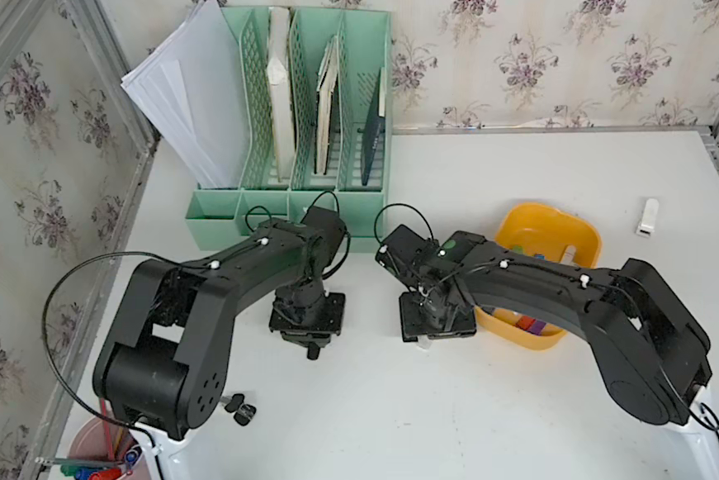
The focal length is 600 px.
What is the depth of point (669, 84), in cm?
120.9
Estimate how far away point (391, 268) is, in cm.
79.0
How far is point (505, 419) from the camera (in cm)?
86.8
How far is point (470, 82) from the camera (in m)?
1.189
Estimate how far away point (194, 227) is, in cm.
100.9
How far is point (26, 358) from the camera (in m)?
0.872
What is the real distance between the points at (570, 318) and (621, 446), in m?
0.391
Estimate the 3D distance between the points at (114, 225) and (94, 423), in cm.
47.4
